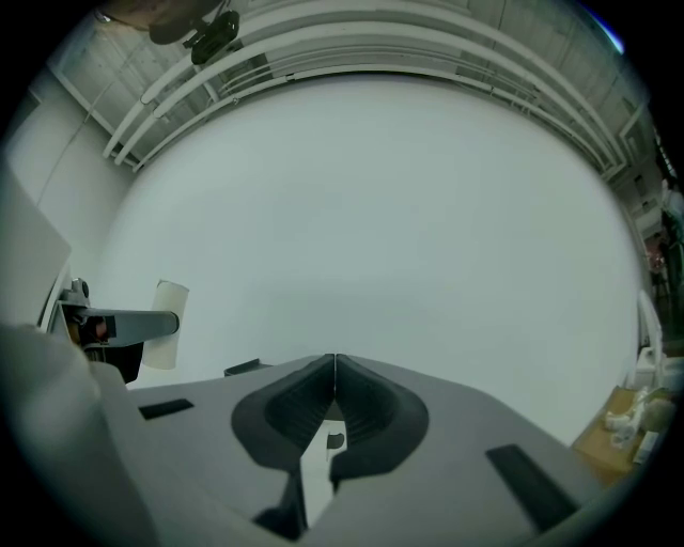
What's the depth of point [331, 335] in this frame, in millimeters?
250 mm.
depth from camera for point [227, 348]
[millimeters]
259 mm.
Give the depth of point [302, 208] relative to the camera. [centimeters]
32.5 cm.
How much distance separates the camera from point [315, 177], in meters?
0.348 m.
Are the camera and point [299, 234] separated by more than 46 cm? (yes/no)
No.
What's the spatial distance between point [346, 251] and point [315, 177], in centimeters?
21.1 cm.
